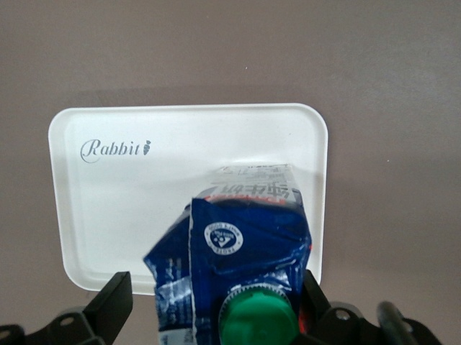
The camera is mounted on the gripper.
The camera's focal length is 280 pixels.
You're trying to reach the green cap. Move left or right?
right

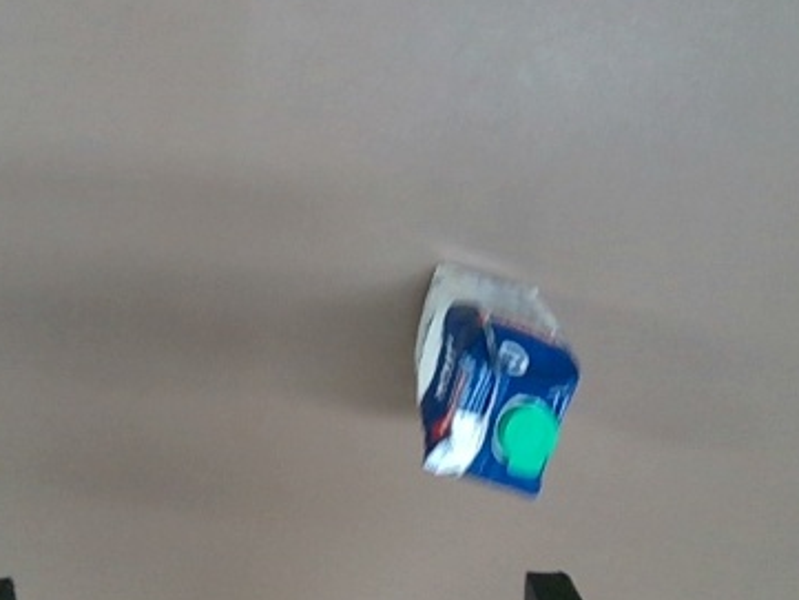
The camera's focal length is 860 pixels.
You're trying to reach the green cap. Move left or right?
right

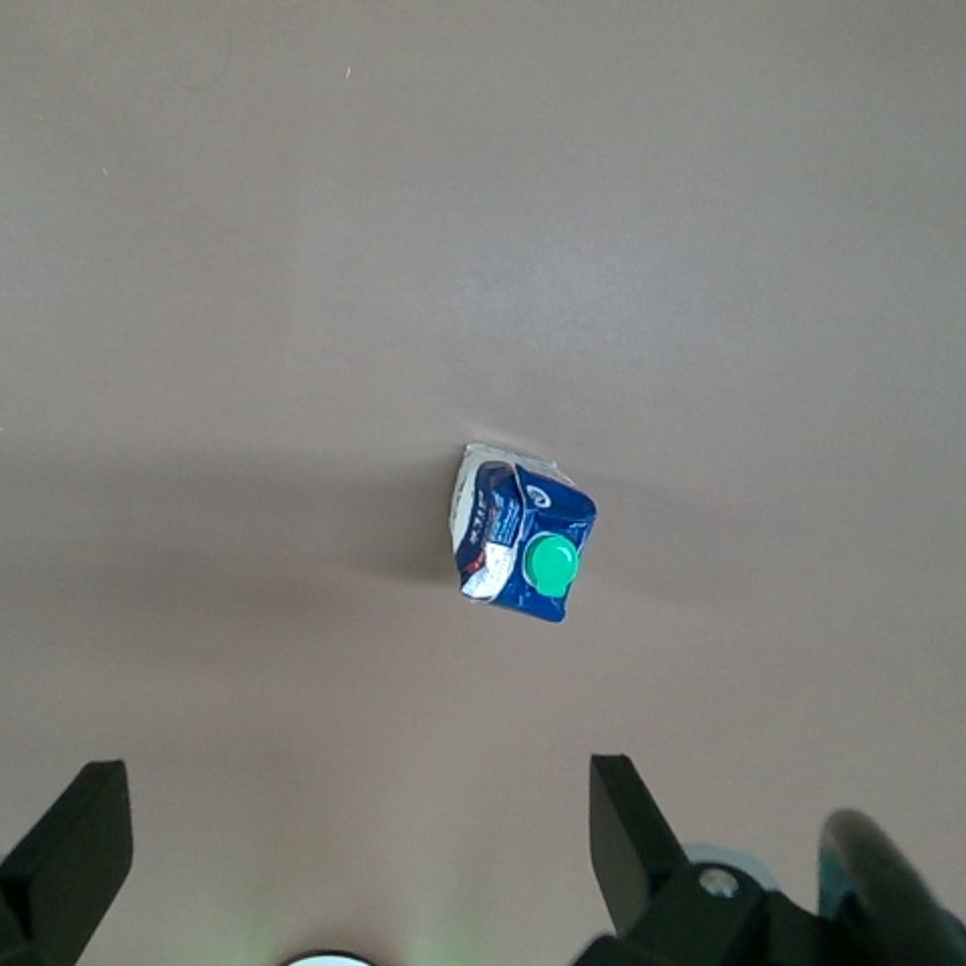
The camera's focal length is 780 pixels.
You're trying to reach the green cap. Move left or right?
right

